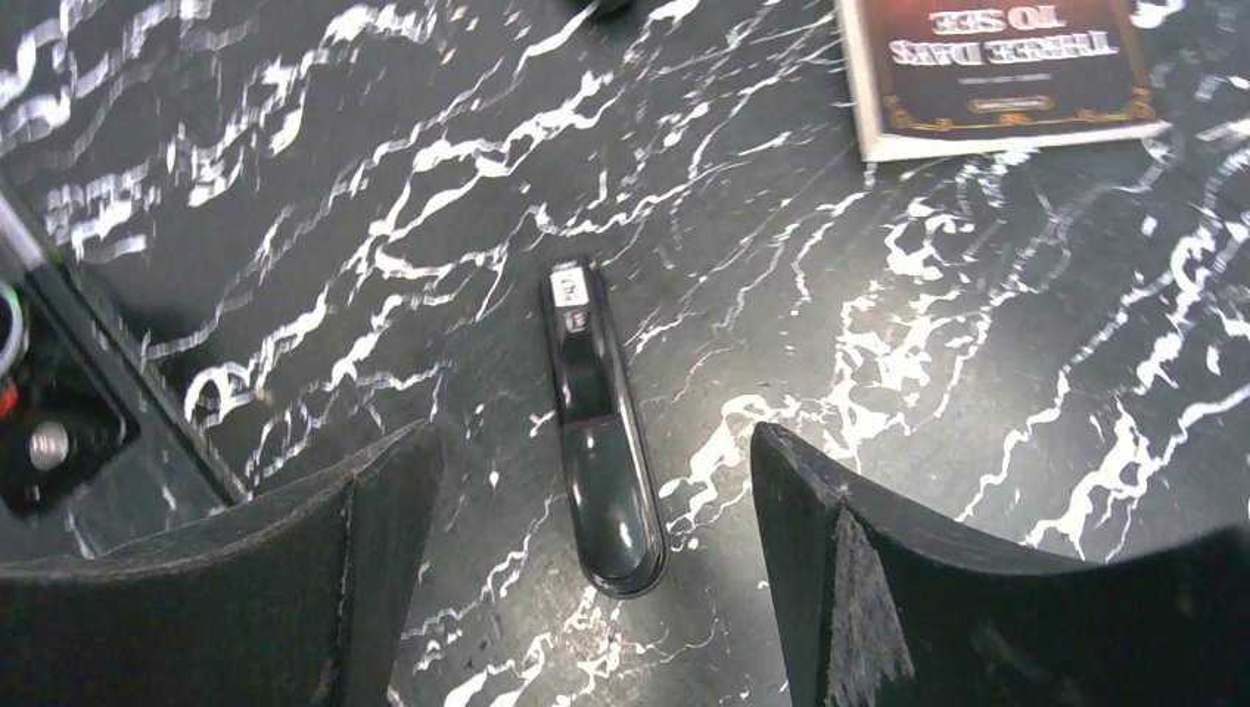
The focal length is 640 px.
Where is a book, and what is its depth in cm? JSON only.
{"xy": [982, 74], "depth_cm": 32.1}
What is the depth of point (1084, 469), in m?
0.285
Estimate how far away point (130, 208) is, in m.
0.358
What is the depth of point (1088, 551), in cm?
27.7
